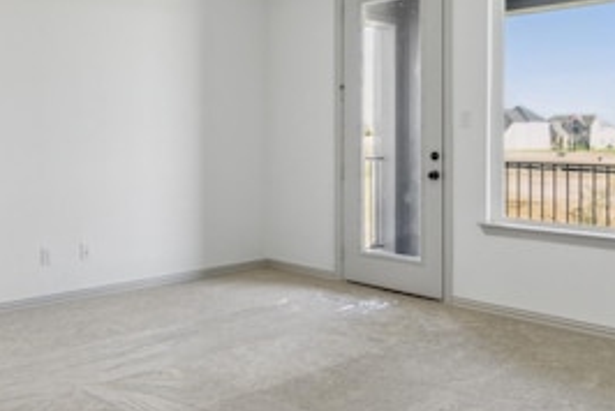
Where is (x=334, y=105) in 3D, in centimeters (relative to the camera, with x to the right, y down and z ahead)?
(20, -85, 601)

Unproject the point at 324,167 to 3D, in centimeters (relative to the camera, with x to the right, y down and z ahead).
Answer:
(12, -33, 611)

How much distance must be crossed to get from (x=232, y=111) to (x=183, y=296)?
5.77ft

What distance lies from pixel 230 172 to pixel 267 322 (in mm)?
1870

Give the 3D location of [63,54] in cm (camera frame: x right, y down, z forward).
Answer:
(-177, -110, 491)

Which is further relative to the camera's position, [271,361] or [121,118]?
[121,118]

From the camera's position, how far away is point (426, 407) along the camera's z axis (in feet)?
11.4

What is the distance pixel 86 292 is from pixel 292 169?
212 cm

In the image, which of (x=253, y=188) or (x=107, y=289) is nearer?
(x=107, y=289)

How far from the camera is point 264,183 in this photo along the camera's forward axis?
656cm

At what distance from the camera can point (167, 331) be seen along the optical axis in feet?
14.5

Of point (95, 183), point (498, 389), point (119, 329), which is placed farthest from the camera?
point (95, 183)

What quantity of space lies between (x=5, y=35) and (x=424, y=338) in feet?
11.0

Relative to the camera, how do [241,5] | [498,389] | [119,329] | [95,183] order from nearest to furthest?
[498,389] < [119,329] < [95,183] < [241,5]

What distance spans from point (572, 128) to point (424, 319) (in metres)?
1.59

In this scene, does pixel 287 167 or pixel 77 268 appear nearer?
pixel 77 268

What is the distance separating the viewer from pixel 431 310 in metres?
5.21

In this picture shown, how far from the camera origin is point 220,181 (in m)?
6.17

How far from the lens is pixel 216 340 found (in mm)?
4296

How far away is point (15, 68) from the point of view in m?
4.64

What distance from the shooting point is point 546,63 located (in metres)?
5.05

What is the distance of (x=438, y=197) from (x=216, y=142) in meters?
1.91

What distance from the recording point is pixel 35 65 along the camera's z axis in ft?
15.6
